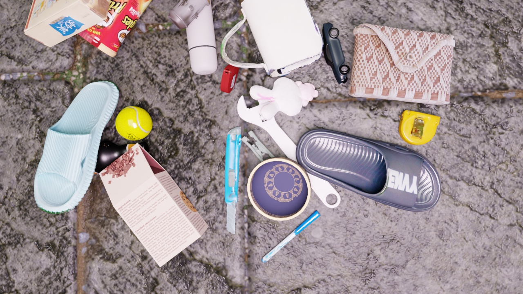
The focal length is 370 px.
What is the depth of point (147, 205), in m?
0.663
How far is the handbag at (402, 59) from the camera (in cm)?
65.0
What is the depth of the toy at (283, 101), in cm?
68.9
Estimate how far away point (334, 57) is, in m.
0.666
